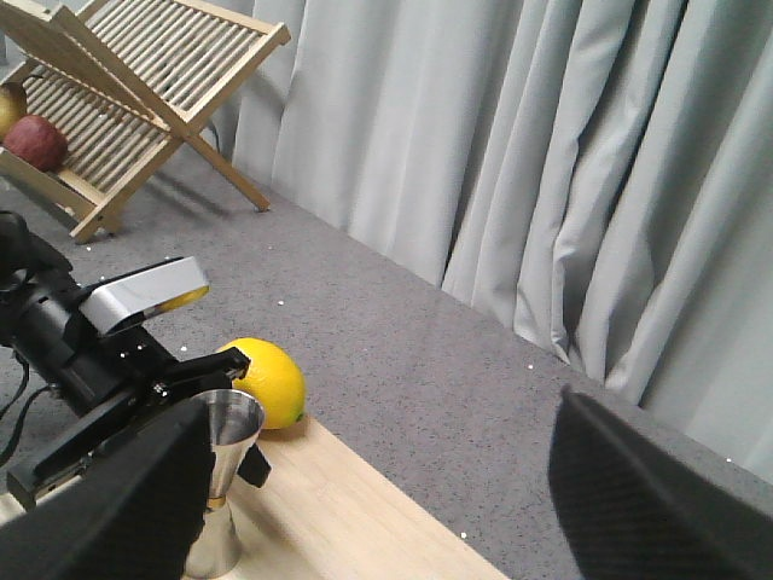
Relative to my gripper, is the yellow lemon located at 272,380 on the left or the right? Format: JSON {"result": "left"}
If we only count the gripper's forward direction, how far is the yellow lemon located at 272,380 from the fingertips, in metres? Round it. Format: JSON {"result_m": 0.30}
